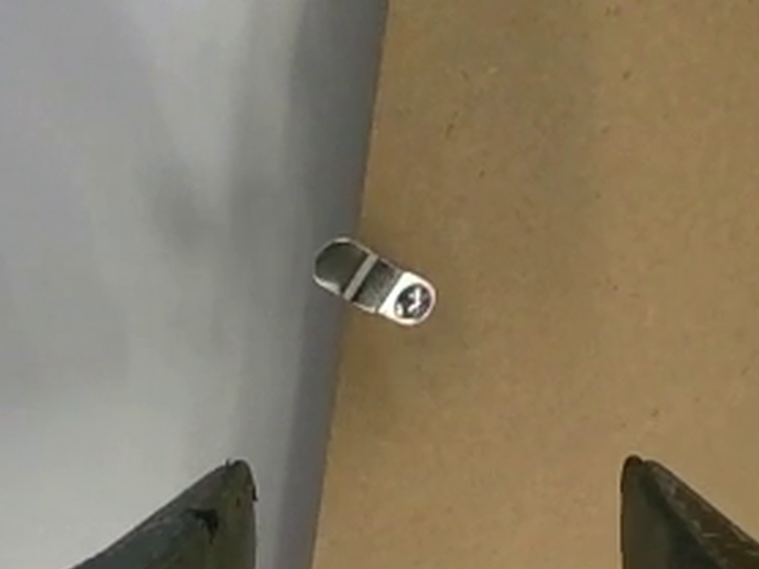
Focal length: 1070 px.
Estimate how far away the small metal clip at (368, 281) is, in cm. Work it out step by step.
True size ≈ 1.9 cm
Edge pixels: (318, 253), (428, 314)
Apparent size = √((428 - 318)² + (314 - 253)²) = 126 px
Distance from the camera = focal length · true size / apparent size = 1070 · 1.9 / 126 = 16.1 cm
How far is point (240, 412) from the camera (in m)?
0.18
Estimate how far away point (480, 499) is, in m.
0.19
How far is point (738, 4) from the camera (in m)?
0.17
